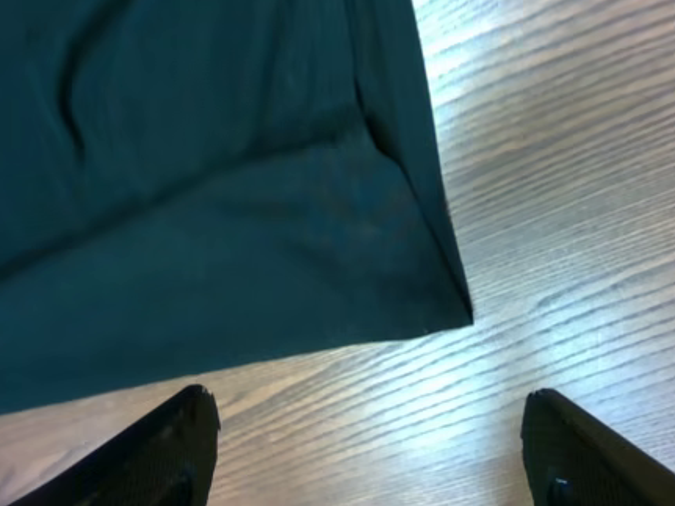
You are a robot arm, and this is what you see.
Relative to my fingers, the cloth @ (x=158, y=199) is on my left.
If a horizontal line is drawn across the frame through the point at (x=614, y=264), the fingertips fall below it.
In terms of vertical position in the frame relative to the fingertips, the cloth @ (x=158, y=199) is further up.
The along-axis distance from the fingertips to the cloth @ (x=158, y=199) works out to 24.5 centimeters.
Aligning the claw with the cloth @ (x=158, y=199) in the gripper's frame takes 14.2 centimeters left and 5.3 centimeters down.
